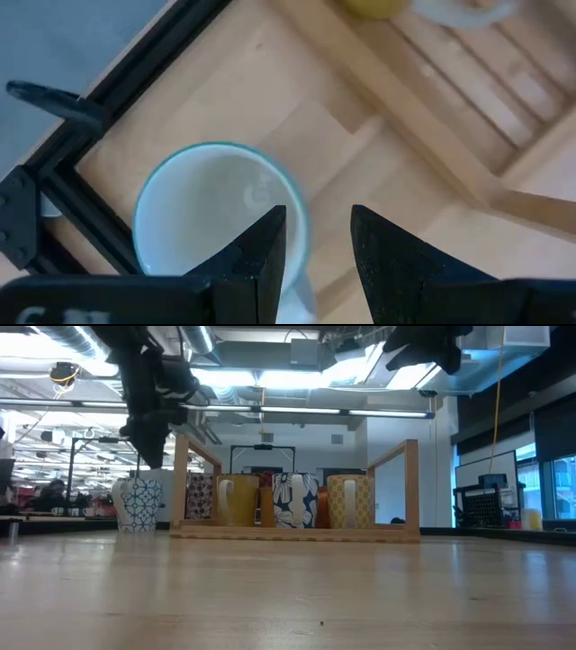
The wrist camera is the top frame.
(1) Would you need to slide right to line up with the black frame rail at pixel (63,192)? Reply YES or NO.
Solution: NO
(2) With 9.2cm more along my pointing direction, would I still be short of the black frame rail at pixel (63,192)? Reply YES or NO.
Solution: YES
